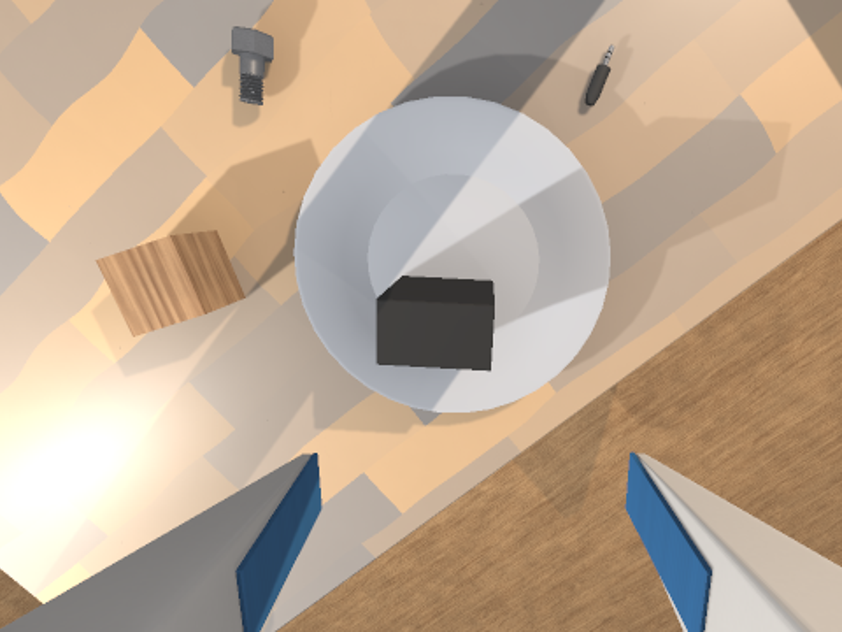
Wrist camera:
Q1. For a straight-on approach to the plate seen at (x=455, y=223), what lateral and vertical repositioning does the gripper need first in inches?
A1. 0.5 inches to the left / 2.1 inches up

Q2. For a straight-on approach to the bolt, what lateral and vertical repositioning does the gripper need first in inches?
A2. 5.8 inches to the left / 6.3 inches up

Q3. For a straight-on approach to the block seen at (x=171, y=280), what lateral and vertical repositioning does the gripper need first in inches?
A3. 8.0 inches to the left / 0.7 inches up

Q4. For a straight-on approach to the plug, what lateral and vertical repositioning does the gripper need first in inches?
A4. 3.4 inches to the right / 5.9 inches up

